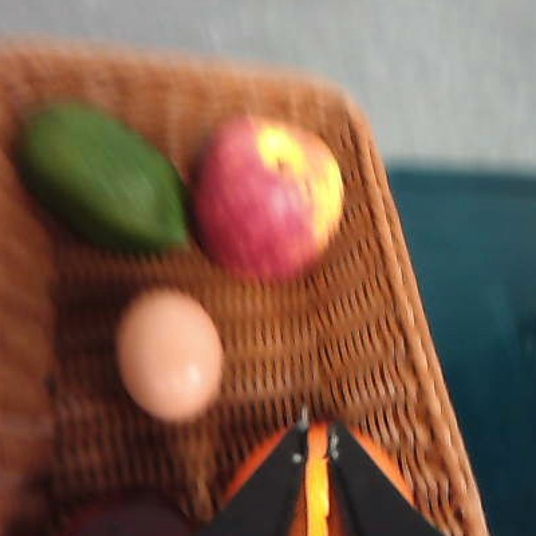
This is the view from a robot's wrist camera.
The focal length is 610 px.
Scrolling through this picture from its lower end, which of the green avocado-like fruit located at (87, 168) or the egg located at (168, 342) do you come across first?
Answer: The egg.
Suppose the picture is reflected across a vertical line. Would the egg located at (168, 342) then sit to the left or right of the green avocado-like fruit located at (87, 168)?
Answer: Left.
Reading the picture as a north-up map, is the green avocado-like fruit located at (87, 168) further south than the egg located at (168, 342)?
Answer: No.
If the image were rotated 90 degrees clockwise, would the egg located at (168, 342) be above or below the green avocado-like fruit located at (87, 168)?
Answer: Below.
